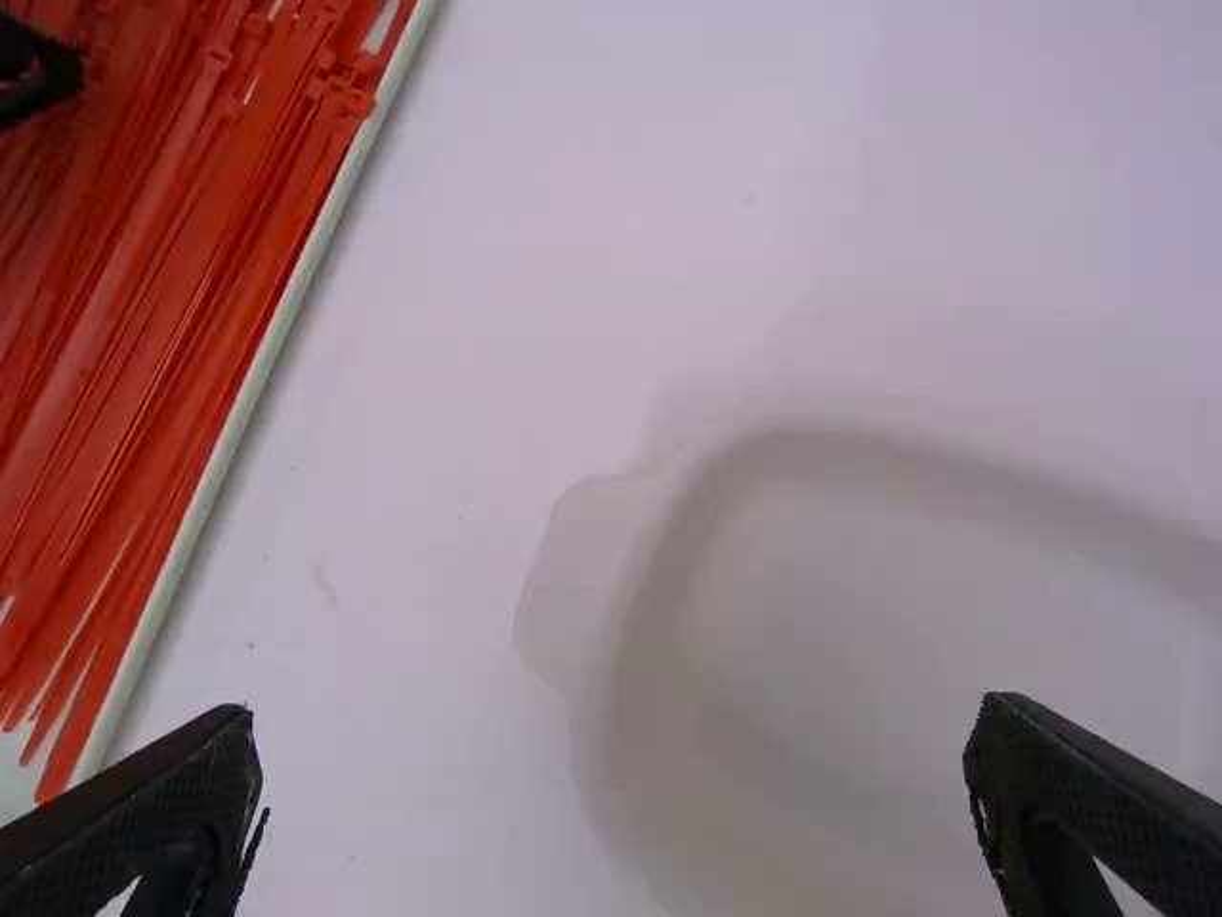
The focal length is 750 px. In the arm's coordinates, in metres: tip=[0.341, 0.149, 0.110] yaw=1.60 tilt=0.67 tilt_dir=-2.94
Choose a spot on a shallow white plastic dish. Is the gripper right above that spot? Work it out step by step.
Shallow white plastic dish: pixel (774, 619)
Where the gripper would land: (685, 669)
Offset right in the picture ~ 0.027 m
Offset up in the picture ~ 0.015 m
Picture right, in the arm's axes = (cos(yaw), sin(yaw)) = (cos(1.60), sin(1.60)) = (-0.029, 1.000)
Picture up, in the arm's axes = (-sin(yaw), cos(yaw)) = (-1.000, -0.029)
Move = offset right * picture right + offset up * picture up = 0.027 * (-0.029, 1.000) + 0.015 * (-1.000, -0.029) = (-0.016, 0.027) m
Target = tip + move = (0.341, 0.149) + (-0.016, 0.027) = (0.325, 0.176) m
Length of the move = sqrt((-0.016)**2 + 0.027**2) = 0.031 m
Lined up (within 0.02 m)? 0.031 >= 0.02, so no
